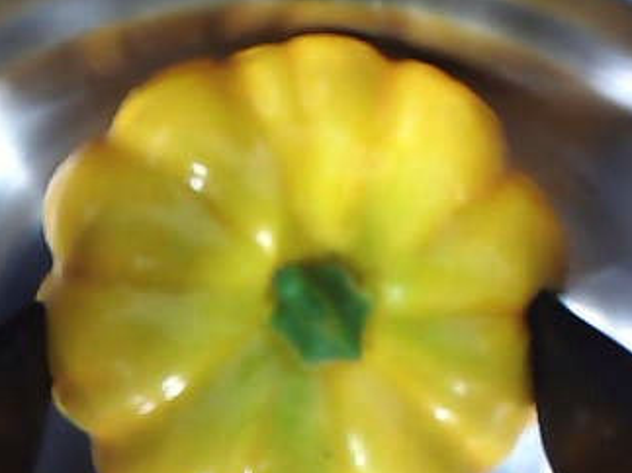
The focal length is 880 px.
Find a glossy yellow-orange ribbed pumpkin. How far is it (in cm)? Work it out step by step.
Pixel: (300, 432)
Endpoints: (50, 344), (558, 272)
Apparent span = √((558 − 50)² + (344 − 272)²) = 513 px
Physical span ≈ 7.0 cm
Depth = focal length × physical span / apparent span = 880 × 7.0 / 513 = 12.0 cm
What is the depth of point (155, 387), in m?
0.12
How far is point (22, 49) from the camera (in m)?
0.13
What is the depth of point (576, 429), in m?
0.10
